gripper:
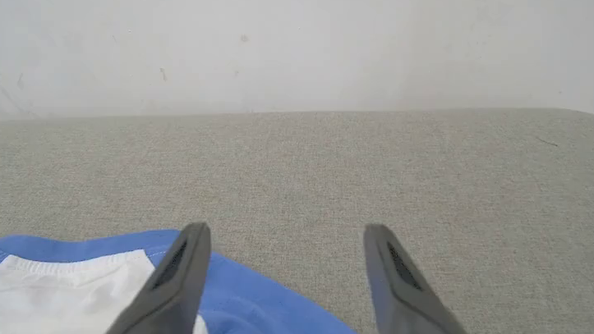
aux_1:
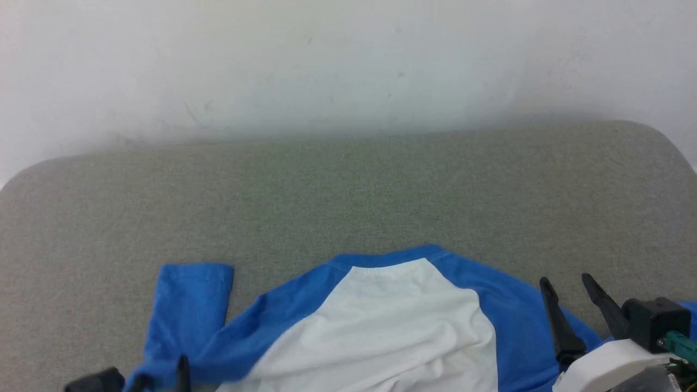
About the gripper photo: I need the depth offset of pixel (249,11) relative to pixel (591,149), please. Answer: The gap is 0.161 m.
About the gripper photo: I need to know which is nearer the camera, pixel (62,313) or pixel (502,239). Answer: Pixel (62,313) is in front.
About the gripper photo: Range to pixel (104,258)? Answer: Depth: 0.275 m.
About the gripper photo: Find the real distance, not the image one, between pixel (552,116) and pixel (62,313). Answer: approx 0.508 m
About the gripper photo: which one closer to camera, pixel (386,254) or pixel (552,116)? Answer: Pixel (386,254) is in front.
